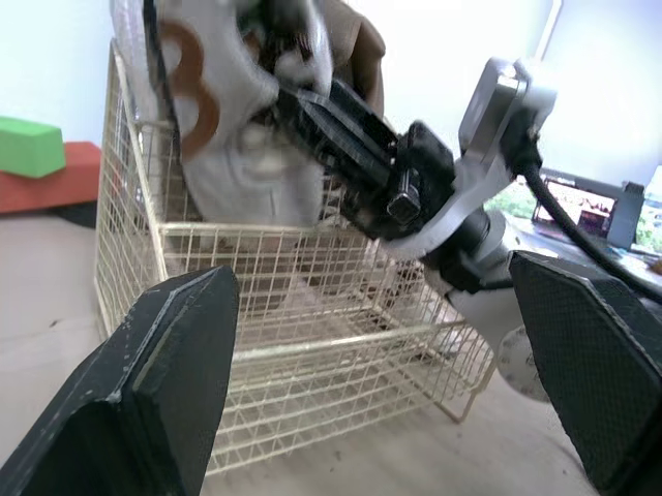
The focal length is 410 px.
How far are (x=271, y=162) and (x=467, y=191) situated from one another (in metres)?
0.095

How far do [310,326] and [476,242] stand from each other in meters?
0.203

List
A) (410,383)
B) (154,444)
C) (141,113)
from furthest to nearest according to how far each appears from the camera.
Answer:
(410,383), (141,113), (154,444)

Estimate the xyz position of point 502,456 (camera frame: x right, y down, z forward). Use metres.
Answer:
(0.119, 0.151, 0.287)

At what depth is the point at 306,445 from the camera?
25.4 centimetres

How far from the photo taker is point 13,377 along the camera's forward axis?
9.37 inches

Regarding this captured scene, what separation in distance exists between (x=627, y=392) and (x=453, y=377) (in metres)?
0.303

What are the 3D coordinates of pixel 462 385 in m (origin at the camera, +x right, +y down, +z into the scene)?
(0.106, 0.117, 0.335)

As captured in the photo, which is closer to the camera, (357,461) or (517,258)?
(517,258)

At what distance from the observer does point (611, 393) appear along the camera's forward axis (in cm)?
6.4

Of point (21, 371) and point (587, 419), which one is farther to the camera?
point (21, 371)

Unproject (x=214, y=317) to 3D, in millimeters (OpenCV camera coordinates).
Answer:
(-24, 14, 80)

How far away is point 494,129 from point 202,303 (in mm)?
146

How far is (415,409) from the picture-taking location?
311mm

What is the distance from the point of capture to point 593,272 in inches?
3.06

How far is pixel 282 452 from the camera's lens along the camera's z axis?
0.777 ft

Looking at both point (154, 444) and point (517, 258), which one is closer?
point (154, 444)

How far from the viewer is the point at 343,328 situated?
39.7cm

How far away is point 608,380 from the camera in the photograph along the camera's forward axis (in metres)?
0.064

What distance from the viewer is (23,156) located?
415mm

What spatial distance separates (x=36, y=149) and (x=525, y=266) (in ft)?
1.596

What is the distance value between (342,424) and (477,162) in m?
0.197

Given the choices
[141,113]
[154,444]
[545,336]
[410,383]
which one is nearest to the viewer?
[154,444]
